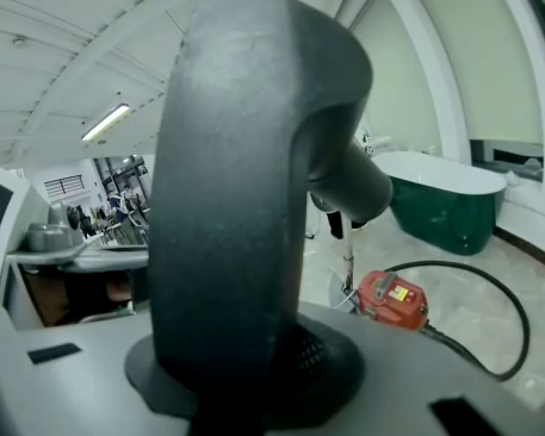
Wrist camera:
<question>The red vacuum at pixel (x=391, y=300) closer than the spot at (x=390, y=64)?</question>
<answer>yes</answer>
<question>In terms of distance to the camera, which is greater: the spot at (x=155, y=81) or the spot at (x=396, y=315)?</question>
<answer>The spot at (x=155, y=81), by depth.</answer>
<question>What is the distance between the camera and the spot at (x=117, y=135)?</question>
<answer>2.97 m or so.</answer>
